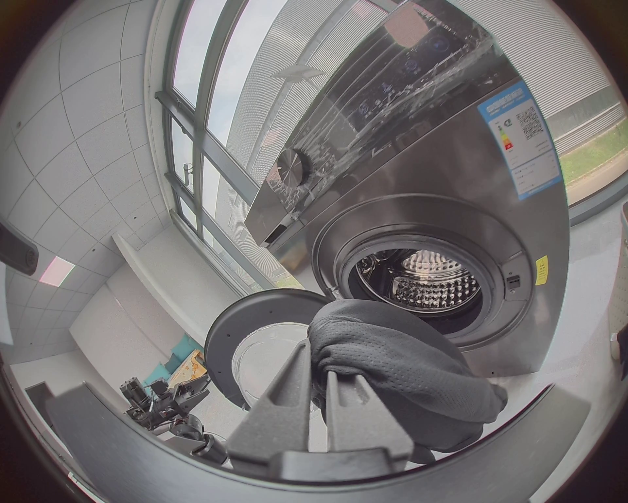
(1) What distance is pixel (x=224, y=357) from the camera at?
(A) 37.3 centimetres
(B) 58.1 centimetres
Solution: A
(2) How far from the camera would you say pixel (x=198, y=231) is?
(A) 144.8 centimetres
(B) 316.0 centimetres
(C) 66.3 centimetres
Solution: B
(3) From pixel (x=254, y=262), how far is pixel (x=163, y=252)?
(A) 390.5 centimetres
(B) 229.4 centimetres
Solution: B
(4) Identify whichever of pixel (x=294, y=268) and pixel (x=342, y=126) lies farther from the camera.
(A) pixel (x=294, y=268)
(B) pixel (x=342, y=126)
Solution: A
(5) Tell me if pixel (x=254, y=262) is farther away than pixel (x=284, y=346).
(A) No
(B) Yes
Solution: B
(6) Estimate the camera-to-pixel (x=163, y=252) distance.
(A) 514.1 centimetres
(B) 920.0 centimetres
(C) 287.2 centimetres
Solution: C
